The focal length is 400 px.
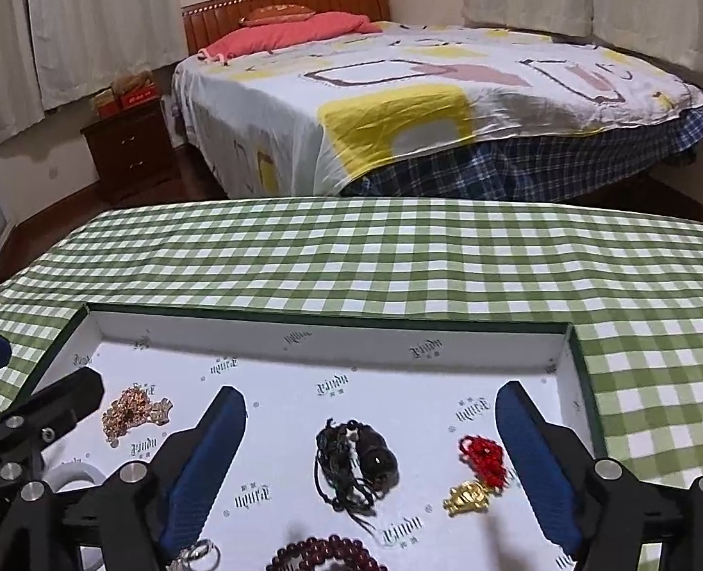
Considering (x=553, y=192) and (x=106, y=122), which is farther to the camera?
(x=106, y=122)

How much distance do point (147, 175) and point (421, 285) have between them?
207.0 centimetres

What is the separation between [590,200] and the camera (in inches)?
30.12

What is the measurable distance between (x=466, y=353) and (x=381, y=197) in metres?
0.27

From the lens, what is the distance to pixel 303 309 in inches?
10.90

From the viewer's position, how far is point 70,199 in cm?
197.9

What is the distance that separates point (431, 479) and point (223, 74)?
121.4cm

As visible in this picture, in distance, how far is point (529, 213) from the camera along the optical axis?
36.5cm

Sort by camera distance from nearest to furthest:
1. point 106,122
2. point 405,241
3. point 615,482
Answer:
point 615,482 → point 405,241 → point 106,122

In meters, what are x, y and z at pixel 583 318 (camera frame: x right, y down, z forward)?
(0.156, 0.022, 0.232)

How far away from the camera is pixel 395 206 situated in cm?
40.1

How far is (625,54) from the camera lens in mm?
1027

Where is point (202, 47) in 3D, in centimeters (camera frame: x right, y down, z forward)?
(-89.8, -140.3, 189.9)

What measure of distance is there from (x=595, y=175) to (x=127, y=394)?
0.90 metres

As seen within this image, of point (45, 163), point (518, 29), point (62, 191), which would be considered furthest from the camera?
point (62, 191)

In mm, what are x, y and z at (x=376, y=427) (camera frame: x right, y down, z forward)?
(12, 72, 190)

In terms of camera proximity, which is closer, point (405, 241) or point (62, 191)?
point (405, 241)

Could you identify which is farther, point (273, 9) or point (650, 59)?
point (273, 9)

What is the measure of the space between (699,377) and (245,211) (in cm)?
46.1

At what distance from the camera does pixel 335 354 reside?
0.22m

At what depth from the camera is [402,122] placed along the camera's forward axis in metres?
0.46

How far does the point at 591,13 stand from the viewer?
111.3cm

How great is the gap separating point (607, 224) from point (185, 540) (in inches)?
16.43
